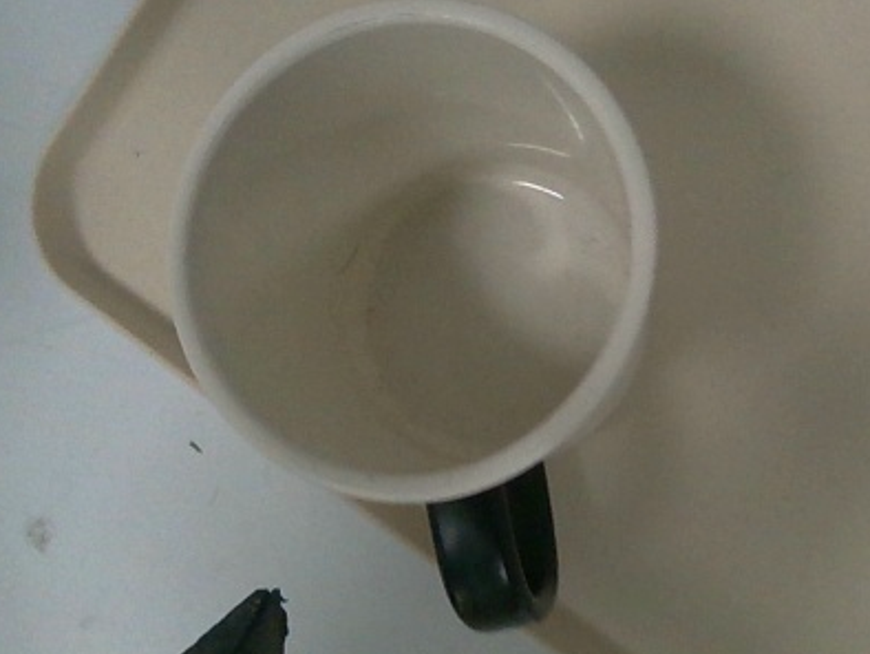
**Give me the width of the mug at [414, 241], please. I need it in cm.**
9.3 cm

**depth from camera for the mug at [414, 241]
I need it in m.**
0.255 m

